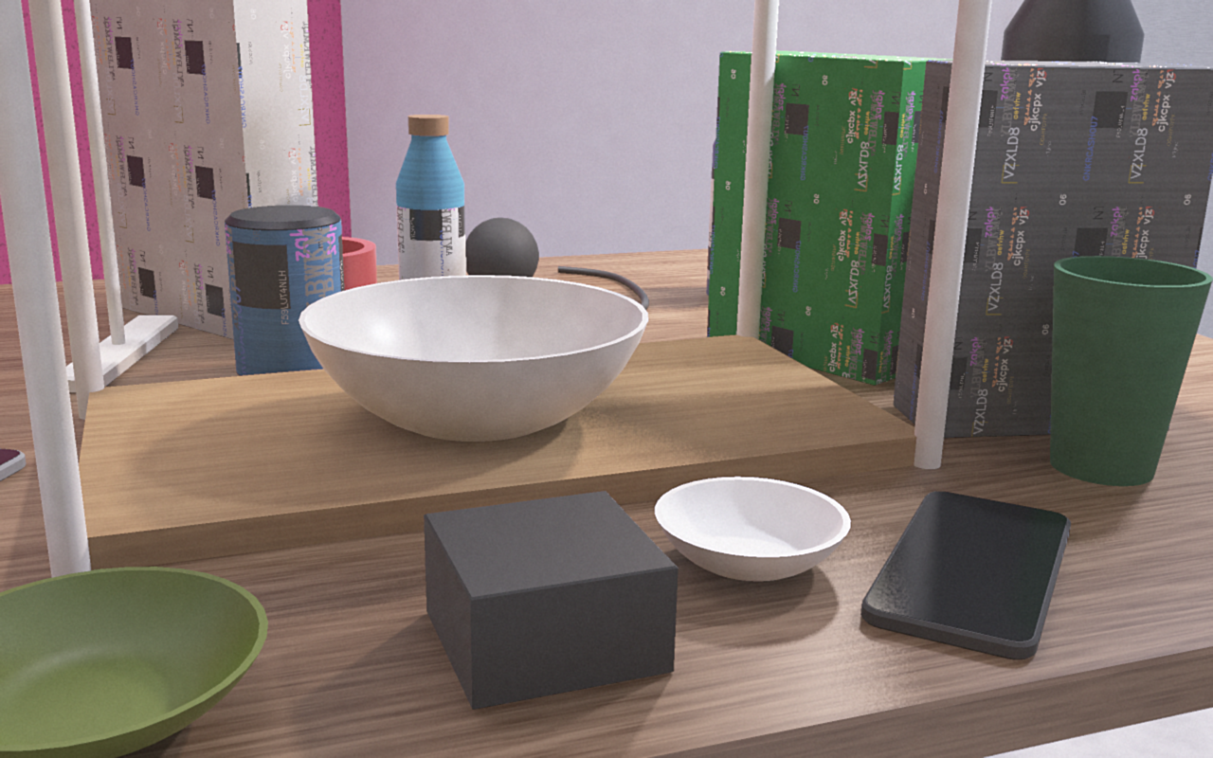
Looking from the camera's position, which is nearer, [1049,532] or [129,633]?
[129,633]

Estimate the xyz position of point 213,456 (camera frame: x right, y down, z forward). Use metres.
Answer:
(-0.203, 0.040, 0.613)

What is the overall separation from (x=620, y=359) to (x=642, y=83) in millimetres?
3056

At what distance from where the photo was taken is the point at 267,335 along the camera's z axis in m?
0.76

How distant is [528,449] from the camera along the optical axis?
0.63 meters

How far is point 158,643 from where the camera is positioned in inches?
17.89

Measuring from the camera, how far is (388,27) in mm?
3950

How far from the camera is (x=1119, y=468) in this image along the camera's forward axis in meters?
0.64

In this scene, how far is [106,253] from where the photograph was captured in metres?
0.81

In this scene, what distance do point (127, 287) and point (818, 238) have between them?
553mm

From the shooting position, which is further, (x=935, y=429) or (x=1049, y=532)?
(x=935, y=429)

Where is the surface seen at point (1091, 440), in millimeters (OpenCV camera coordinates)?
(261, 33, 637)

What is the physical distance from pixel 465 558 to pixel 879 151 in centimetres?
45.2

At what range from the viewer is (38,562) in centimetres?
53.2

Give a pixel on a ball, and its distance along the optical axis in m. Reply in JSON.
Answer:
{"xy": [501, 249], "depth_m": 1.003}

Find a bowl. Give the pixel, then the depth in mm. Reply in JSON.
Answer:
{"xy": [474, 333], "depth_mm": 745}

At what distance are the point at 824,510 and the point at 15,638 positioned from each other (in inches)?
13.56

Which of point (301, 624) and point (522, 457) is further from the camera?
point (522, 457)

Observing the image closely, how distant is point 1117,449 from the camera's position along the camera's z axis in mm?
633
